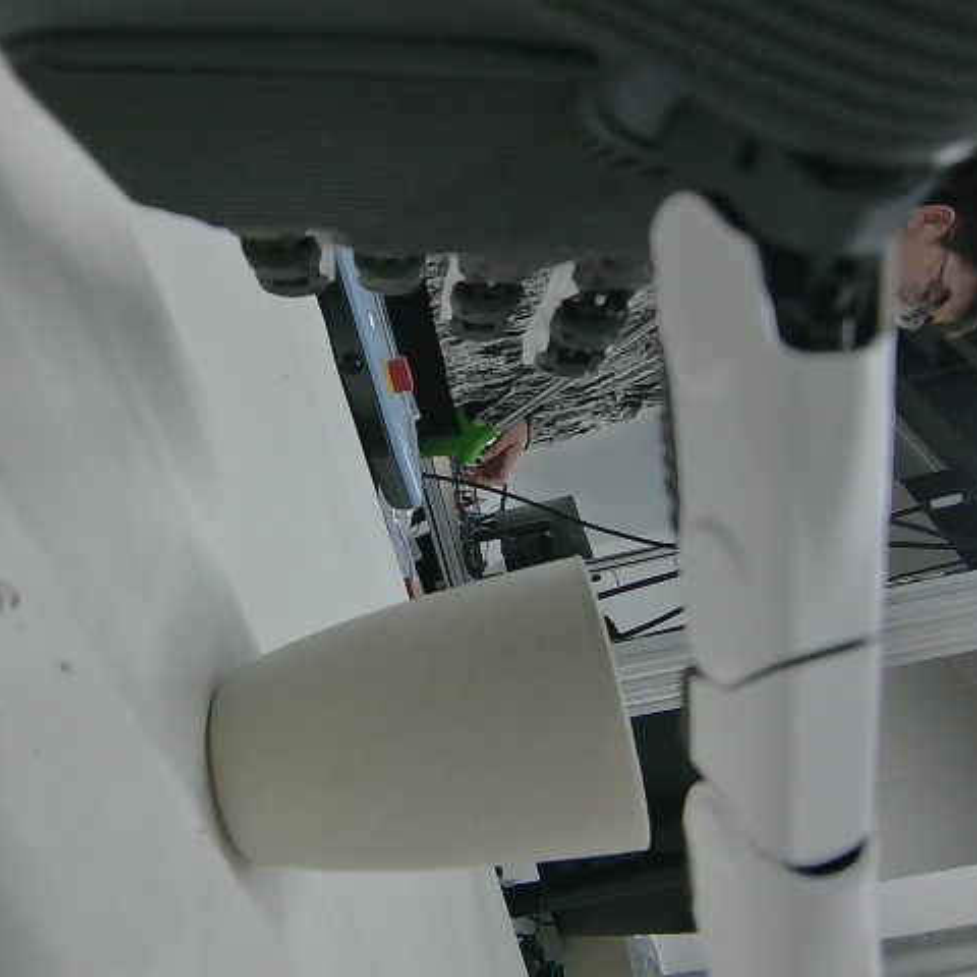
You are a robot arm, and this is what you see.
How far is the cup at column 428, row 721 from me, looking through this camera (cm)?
Around 22.0 centimetres

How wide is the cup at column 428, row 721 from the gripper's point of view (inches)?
Around 2.6 inches

